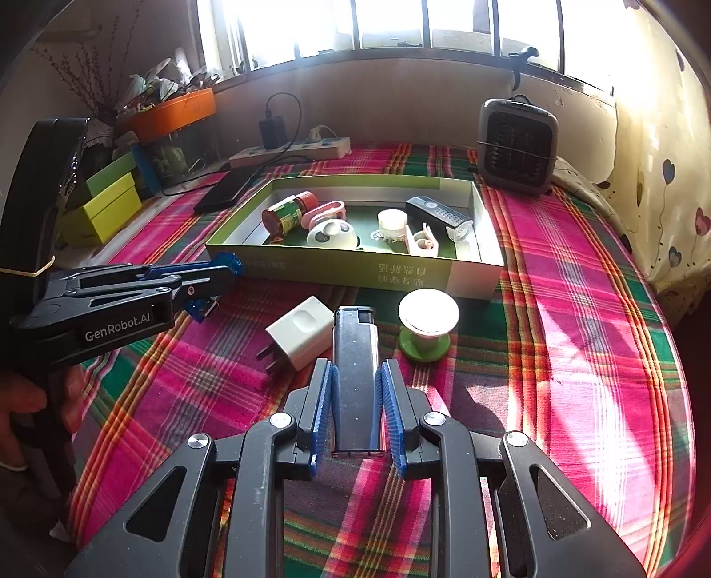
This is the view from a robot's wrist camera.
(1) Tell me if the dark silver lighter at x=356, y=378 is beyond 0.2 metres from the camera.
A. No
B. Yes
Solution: A.
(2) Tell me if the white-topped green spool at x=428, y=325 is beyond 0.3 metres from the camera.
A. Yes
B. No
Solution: B.
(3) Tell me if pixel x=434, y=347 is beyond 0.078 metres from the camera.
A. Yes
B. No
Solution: A.
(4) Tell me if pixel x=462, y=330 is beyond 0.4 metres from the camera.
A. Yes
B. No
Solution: B.
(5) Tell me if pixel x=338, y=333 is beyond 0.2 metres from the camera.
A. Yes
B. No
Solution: B.
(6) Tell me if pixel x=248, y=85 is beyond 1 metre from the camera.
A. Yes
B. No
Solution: B.
